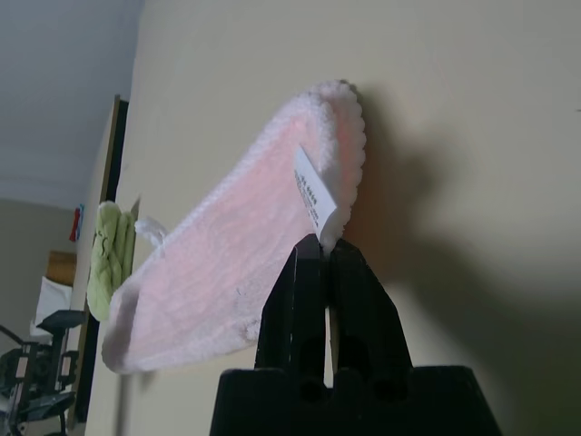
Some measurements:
(1) Find the distance between the small tag at 309,191 and the camera. No need to be exact.
Solution: 134 mm
(2) For pixel 456,252 and pixel 15,84, whose distance to the camera is larger?
Solution: pixel 15,84
(3) What is the depth value of pixel 434,194? No need to be exact.
Solution: 125 mm
(4) How long would a straight line from pixel 33,266 to the small tag at 309,191 be? No need to be exact.
Solution: 2340 mm
(5) Next: pixel 391,341 or pixel 70,322, which is closer to the camera?
Solution: pixel 391,341
